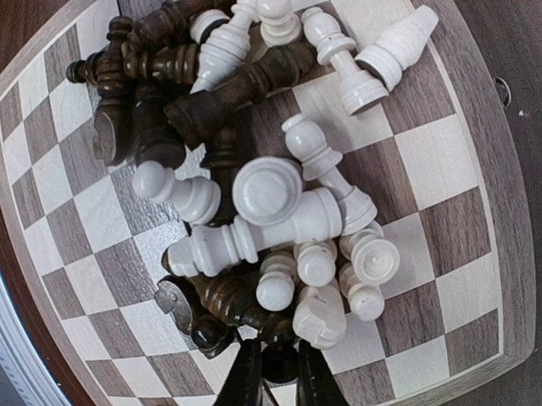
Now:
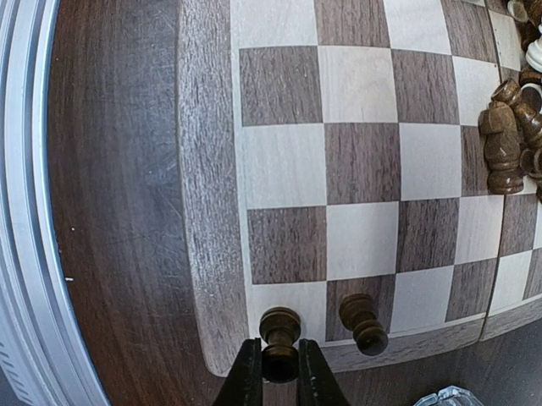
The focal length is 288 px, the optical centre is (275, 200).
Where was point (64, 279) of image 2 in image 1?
[57, 384]
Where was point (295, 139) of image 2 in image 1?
[81, 326]
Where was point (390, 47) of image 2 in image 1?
[93, 252]
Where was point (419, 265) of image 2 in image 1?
[185, 393]
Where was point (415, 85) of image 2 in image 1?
[116, 276]
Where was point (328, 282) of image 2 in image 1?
[137, 398]
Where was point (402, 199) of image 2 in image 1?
[146, 355]
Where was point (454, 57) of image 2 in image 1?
[135, 237]
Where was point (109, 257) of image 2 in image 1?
[68, 373]
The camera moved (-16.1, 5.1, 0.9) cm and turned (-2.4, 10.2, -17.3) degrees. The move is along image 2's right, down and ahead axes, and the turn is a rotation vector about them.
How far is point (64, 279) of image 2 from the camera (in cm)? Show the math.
Match in image 1: (57, 384)
Lens distortion: too large to triangulate
Estimated depth: about 13.7 cm
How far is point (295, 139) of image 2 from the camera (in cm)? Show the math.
Match in image 1: (81, 326)
Lens distortion: too large to triangulate
Estimated depth: about 10.2 cm
